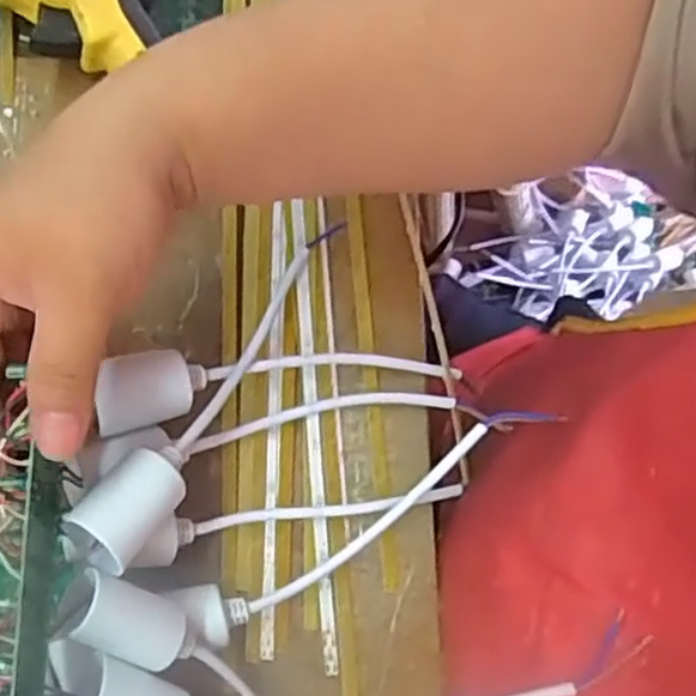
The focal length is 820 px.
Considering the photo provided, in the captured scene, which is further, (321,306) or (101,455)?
(321,306)

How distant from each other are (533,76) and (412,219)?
0.345ft

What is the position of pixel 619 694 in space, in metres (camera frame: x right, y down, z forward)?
(0.092, 0.121, 0.292)

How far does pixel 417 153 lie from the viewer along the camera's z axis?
1.132 feet

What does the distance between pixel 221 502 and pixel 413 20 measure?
0.679ft

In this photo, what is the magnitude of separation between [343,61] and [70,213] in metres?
0.112

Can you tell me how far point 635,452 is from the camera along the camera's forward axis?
1.028ft

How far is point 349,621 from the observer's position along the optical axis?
35.8 centimetres

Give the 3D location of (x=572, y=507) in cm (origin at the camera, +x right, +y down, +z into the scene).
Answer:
(8.3, 6.3, 33.3)

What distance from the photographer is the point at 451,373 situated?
416 millimetres

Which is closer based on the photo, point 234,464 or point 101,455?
point 101,455

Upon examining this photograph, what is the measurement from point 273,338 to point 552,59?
15.3cm

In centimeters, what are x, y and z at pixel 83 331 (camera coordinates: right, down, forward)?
(-8.7, -0.5, 26.3)

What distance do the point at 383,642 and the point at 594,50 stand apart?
0.793 ft

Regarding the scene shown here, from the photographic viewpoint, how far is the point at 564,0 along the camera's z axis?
32.0cm

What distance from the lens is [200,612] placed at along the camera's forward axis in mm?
320

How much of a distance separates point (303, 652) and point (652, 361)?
0.585 ft

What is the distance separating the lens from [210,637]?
1.051 ft

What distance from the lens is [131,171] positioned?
0.907 ft

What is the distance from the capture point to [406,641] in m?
0.362
